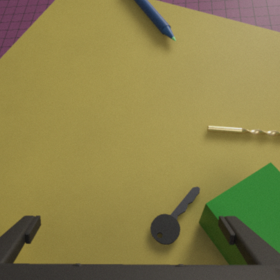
**Question:** So which is further, the pen @ (148, 10) or the key @ (170, 221)? Answer in a sentence.
**Answer:** The pen sits farther back.

**Question:** Depth reading at the cube @ (267, 215)? Answer in a sentence.
**Answer:** The camera is 16.9 cm from the cube @ (267, 215).

**Question:** Looking at this photo, what's the depth of the spot at pixel (227, 90)? Tell me briefly.
**Answer:** 26.9 cm from the camera.

**Question:** camera to the spot at pixel (93, 167) distance pls
Tell me briefly.
**Answer:** Roughly 24.3 cm from the viewpoint.

**Question:** How far back from the lens is the spot at pixel (269, 19)? Tell me briefly.
**Answer:** 30.5 cm, roughly.

**Question:** Need the closer of the spot at pixel (259, 206) and the spot at pixel (184, 186) to the camera. Tell me briefly.
**Answer:** The spot at pixel (259, 206).

**Question:** Depth of the spot at pixel (212, 130) from the viewer? Answer in a sentence.
**Answer:** It's about 24.7 cm away.

**Question:** Estimate the distance that separates the pen @ (148, 10) and the cube @ (267, 215). Answer in a sentence.
**Answer:** I get 23.8 cm.

